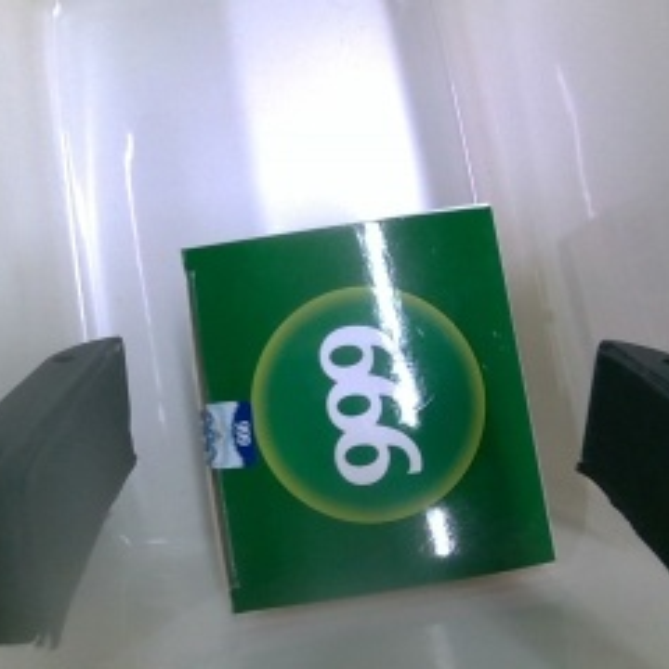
Input: Set the gripper width for the green box @ (366, 413): how wide is it, in m? No need to be exact. Answer in a sentence.
Output: My estimate is 0.08 m.
Input: Depth reading at the white bin @ (79, 107), in m? No need to be exact. Answer in a sentence.
Output: I'd say 0.23 m.
Input: Estimate how far from the lens the green box @ (366, 413) is. (in m) No need to be exact. Answer in a sentence.
Output: The green box @ (366, 413) sits about 0.15 m away.
